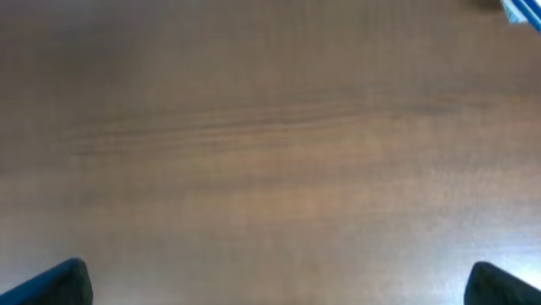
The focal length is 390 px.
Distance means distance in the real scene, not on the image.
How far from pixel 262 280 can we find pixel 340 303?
8.7 cm

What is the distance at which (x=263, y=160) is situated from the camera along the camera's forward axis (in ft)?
1.426

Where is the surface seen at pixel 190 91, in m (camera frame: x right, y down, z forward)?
(-0.093, -0.071, 0.452)

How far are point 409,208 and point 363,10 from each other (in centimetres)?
22.4

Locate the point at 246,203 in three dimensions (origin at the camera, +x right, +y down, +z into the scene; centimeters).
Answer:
(-2.6, 5.7, 43.5)

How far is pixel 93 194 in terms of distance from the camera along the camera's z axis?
0.462 m

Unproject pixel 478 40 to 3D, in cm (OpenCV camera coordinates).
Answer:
(22.4, -12.1, 40.8)

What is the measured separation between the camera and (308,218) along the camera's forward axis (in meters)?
0.424

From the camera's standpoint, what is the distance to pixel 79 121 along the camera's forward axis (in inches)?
18.54

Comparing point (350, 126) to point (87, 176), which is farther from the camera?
point (87, 176)

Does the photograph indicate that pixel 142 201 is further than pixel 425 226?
Yes

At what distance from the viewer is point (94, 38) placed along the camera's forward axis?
0.475m

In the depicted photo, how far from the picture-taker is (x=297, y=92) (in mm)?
433

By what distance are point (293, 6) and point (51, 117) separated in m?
0.322

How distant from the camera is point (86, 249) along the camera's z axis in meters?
0.460

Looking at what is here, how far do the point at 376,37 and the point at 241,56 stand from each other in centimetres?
15.3

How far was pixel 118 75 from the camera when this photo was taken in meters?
0.467

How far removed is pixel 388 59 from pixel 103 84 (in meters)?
0.337

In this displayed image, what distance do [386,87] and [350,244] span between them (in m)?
0.174

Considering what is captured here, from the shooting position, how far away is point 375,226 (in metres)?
0.413

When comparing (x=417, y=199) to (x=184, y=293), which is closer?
(x=417, y=199)
